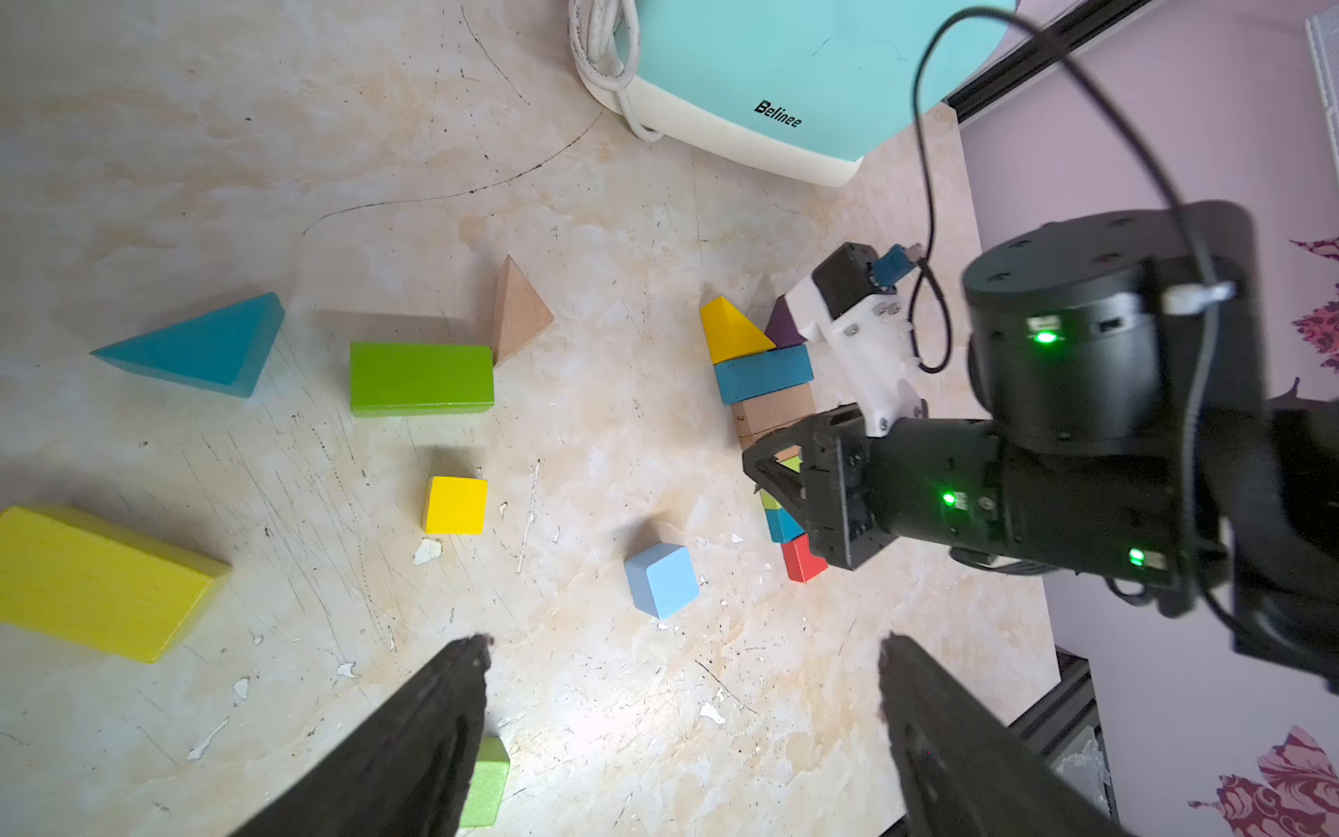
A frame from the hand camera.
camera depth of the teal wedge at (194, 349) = 17.9 centimetres
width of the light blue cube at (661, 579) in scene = 4.0 centimetres
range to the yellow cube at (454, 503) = 22.2 centimetres
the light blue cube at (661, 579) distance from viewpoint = 26.9 centimetres
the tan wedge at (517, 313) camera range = 24.8 centimetres
